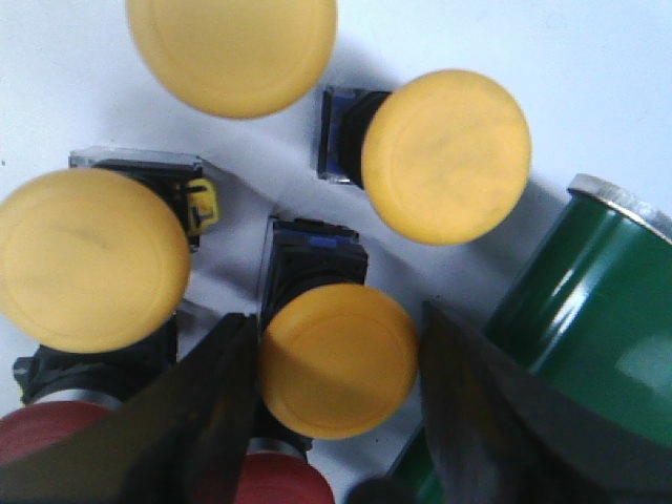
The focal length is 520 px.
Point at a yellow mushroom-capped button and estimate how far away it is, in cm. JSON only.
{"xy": [446, 151], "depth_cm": 11.0}
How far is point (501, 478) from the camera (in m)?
0.07
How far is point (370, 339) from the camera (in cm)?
11.8
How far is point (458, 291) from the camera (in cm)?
20.5
